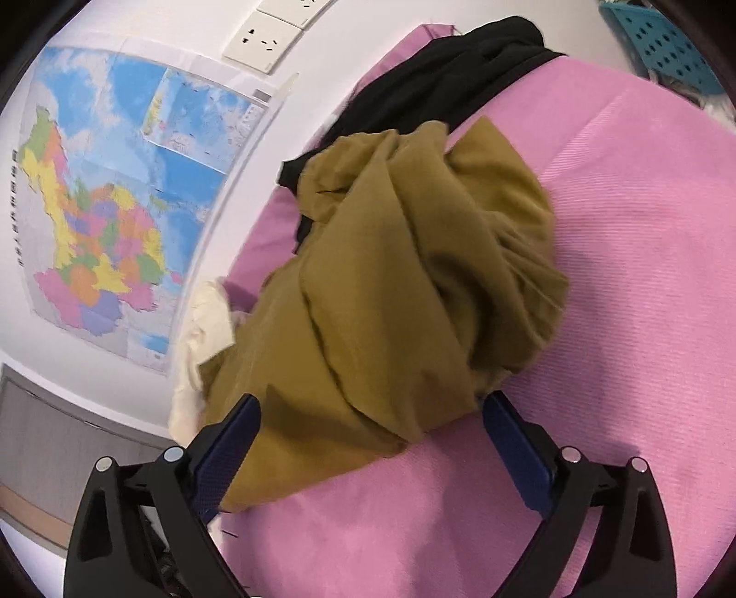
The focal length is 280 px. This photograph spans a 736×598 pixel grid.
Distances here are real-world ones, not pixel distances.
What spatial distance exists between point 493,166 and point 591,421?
111mm

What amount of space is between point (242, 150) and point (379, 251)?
0.392m

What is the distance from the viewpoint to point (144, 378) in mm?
777

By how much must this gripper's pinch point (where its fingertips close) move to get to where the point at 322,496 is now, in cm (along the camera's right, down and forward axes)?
(-3.4, 9.0, 3.8)

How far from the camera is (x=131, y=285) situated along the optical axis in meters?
0.479

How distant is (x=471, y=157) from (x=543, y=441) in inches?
4.59

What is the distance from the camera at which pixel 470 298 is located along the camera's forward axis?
0.089 m

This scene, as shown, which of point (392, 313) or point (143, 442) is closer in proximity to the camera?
point (392, 313)

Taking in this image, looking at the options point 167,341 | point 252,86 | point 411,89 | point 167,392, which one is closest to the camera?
point 411,89

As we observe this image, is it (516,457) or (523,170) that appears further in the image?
(523,170)

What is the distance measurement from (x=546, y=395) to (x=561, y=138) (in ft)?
0.459

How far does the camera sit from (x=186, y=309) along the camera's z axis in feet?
1.871

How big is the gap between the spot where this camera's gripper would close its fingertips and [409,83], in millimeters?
285

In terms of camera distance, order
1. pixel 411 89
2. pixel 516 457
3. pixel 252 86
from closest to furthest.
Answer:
pixel 516 457
pixel 411 89
pixel 252 86

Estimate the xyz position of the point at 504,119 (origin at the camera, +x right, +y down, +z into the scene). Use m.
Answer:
(0.097, -0.141, 0.151)

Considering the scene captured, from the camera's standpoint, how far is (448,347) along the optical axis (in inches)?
3.43

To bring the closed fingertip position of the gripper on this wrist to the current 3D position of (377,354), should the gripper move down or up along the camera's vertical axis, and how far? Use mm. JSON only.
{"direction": "up", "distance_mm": 23}

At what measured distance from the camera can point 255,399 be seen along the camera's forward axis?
0.357ft

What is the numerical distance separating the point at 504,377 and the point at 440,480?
5.7 cm

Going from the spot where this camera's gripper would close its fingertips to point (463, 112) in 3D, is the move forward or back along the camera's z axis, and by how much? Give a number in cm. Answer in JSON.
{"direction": "forward", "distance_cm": 5.0}

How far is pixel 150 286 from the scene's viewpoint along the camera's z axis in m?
0.498

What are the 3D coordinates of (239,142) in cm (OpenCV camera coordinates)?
(-19.4, -25.8, 33.5)

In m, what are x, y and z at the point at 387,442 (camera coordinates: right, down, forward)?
(0.007, 0.051, 0.107)

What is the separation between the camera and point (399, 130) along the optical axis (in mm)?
224

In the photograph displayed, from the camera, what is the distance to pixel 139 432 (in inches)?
40.64

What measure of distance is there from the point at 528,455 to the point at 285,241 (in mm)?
465

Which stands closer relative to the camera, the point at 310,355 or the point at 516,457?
the point at 516,457
